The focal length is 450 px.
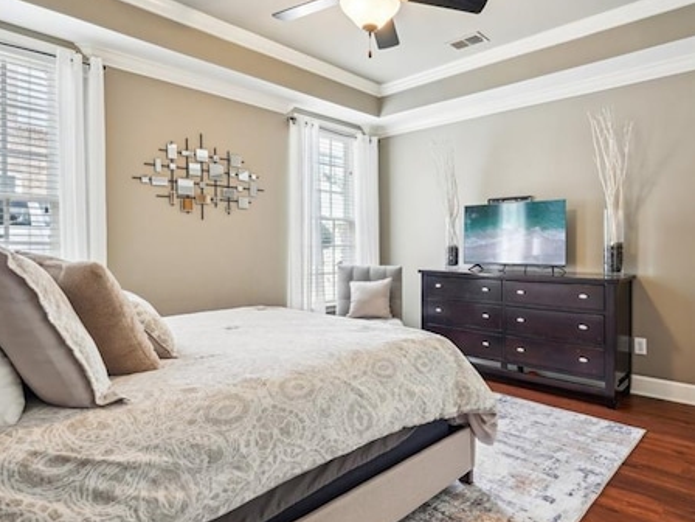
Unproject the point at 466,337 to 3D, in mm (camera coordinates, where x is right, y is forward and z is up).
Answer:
(1074, 3979, -684)

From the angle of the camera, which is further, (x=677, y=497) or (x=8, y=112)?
(x=8, y=112)

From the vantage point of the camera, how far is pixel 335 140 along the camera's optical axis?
490cm

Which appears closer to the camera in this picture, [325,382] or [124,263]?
[325,382]

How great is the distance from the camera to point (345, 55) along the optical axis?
13.1ft

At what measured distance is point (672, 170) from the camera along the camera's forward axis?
3225 millimetres

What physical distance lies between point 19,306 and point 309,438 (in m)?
0.89

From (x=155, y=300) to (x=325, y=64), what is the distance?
8.37 feet

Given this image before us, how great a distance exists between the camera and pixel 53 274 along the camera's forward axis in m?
1.58

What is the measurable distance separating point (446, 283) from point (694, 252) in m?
1.93

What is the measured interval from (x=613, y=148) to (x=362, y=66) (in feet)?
7.73

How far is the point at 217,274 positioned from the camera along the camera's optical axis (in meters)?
3.93

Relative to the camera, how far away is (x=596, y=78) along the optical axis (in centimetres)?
353

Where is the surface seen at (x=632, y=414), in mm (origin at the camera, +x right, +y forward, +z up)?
(2011, 3056, -1075)

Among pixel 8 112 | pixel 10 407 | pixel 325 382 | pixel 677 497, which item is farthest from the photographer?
pixel 8 112

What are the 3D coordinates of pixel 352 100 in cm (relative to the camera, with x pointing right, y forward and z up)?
(7, 453, 163)

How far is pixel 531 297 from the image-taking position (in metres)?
3.52

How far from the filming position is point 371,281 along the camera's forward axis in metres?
4.42

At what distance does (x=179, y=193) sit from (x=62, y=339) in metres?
2.56

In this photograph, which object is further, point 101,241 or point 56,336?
point 101,241

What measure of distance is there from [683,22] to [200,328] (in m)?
3.66

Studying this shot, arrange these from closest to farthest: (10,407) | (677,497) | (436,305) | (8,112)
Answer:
(10,407) → (677,497) → (8,112) → (436,305)

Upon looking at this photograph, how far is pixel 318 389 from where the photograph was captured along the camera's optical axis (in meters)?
1.58
